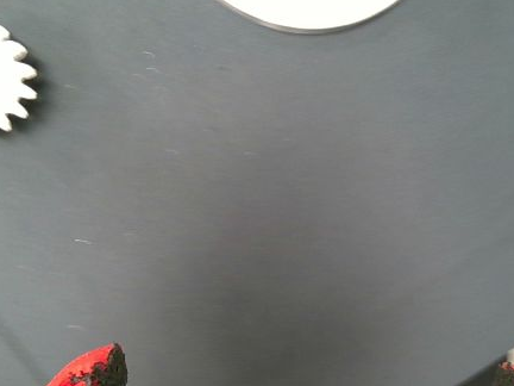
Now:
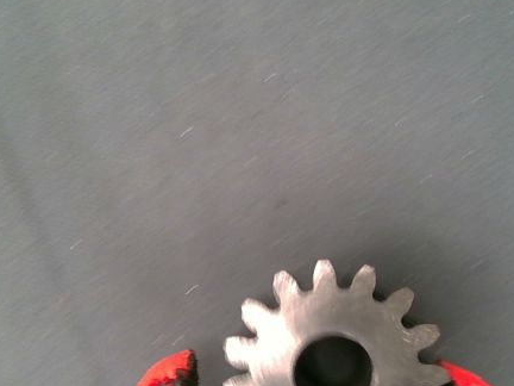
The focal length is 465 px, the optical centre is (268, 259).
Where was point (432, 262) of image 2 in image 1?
[42, 26]
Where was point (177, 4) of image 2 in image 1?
out of view
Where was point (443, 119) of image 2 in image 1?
out of view
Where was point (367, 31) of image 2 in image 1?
out of view
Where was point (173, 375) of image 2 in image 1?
on the gripper
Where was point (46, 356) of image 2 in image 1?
out of view
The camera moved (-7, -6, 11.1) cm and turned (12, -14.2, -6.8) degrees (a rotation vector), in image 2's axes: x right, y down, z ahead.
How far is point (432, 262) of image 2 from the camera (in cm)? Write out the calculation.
In image 1: (42, 26)
Lens distortion: small
Without the rotation = (42, 26) rotated by (-12, 14.2, 6.8) degrees = (202, 135)
Parallax in x = 202 - 432 = -230 px
Pixels from centre = 202 - 268 = -66 px
Depth = (focal length * move right - pixels from centre * move ahead) / parallax = (465 * (-7) - (-66) * 11.1) / (-230) = (-3255 - (-732.6)) / (-230) = -2522.4 / (-230) = 11.0 cm
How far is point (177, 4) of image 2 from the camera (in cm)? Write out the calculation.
In image 1: out of view, so can't triangulate
Depth ≈ 11.3 cm
